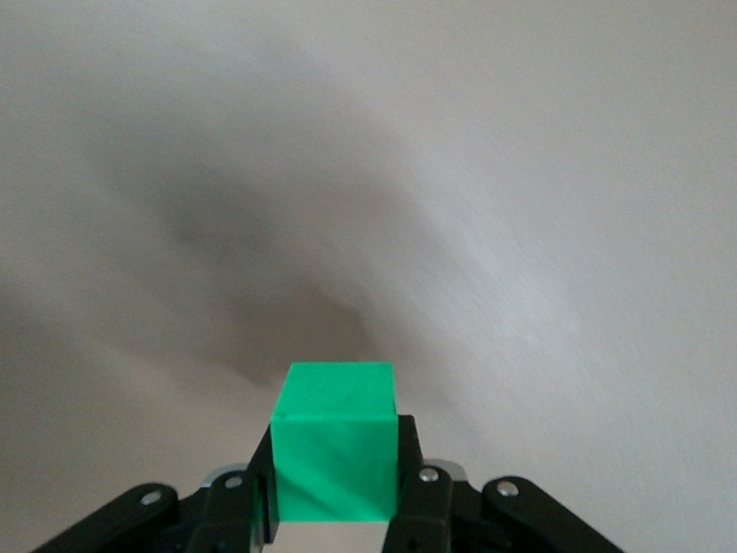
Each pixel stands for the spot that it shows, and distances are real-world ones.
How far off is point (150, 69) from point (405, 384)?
6.73 inches

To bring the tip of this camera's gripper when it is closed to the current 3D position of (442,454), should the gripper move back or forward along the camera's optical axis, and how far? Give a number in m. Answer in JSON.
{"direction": "forward", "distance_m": 0.039}

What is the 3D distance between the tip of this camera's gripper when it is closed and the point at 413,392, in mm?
47

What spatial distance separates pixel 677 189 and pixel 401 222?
0.379ft

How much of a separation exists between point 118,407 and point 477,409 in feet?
0.537

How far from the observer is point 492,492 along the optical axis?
4.23 inches

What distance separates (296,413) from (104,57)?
0.166 m

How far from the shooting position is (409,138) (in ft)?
0.601

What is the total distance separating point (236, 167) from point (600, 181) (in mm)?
152

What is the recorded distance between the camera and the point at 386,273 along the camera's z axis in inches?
7.54

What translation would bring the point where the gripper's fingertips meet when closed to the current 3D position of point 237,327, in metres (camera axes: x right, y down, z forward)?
(-0.048, -0.038, 0.032)

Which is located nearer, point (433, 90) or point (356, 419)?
point (356, 419)

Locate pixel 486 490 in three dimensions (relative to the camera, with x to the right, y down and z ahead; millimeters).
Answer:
(28, 52, 109)

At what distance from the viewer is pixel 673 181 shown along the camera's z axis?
18.3 centimetres

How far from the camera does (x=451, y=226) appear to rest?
0.188 m

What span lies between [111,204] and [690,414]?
10.66 inches

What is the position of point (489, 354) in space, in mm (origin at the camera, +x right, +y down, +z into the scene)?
(52, 33, 196)

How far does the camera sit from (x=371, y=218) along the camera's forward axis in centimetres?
18.8

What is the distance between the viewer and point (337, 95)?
181mm

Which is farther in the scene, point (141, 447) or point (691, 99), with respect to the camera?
point (141, 447)

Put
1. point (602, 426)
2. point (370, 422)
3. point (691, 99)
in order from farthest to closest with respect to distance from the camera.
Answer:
1. point (602, 426)
2. point (691, 99)
3. point (370, 422)

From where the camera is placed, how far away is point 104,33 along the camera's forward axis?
18.0 centimetres

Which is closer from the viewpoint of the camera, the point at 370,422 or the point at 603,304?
the point at 370,422

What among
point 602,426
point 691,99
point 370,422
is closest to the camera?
point 370,422

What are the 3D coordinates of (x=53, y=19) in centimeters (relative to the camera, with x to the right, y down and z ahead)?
(-12.9, -10.5, 18.0)

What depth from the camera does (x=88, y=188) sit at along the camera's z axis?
0.189 m

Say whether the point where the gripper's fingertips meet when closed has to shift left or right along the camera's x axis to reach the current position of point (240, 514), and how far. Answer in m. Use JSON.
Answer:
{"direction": "left", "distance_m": 0.018}
